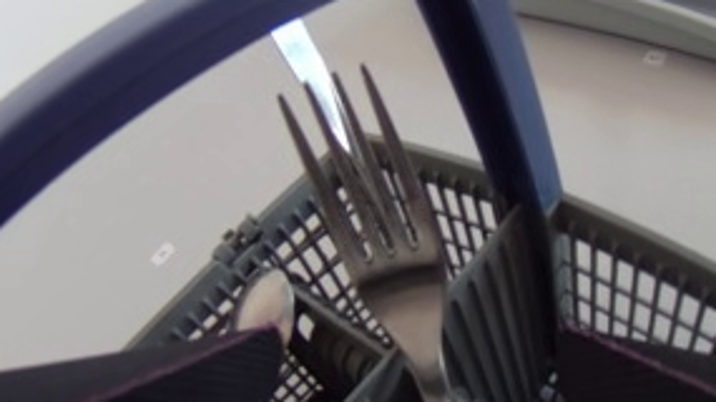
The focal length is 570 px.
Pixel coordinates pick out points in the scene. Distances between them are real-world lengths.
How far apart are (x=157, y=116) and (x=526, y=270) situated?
0.477 meters

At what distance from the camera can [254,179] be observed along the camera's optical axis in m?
0.413

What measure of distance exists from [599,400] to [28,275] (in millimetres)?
488

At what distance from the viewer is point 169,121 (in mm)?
530

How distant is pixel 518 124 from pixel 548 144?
16 mm

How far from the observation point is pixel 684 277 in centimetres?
12.8

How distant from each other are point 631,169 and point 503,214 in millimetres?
185

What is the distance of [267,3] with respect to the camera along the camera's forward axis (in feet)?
0.243

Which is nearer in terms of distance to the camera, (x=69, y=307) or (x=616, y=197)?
(x=616, y=197)

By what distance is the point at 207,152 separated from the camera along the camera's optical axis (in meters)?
0.464

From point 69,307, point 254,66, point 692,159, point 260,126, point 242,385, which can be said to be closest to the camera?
point 242,385

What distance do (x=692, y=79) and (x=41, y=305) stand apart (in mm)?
512

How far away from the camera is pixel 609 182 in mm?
297

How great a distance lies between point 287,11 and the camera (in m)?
0.077

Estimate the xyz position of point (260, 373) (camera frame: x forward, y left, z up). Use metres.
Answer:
(0.092, 0.017, -0.029)

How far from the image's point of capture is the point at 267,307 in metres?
0.171

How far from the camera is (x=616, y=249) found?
144mm

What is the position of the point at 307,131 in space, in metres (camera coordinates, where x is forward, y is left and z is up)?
(0.434, 0.039, 0.053)

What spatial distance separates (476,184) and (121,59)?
12.7 centimetres

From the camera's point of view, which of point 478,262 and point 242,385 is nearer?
point 242,385

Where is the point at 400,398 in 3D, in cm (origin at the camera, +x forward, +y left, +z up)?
(14.3, -1.0, -5.2)

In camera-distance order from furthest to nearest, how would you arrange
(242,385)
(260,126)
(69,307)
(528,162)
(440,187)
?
(260,126) → (69,307) → (440,187) → (528,162) → (242,385)

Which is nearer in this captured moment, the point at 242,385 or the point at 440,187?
the point at 242,385
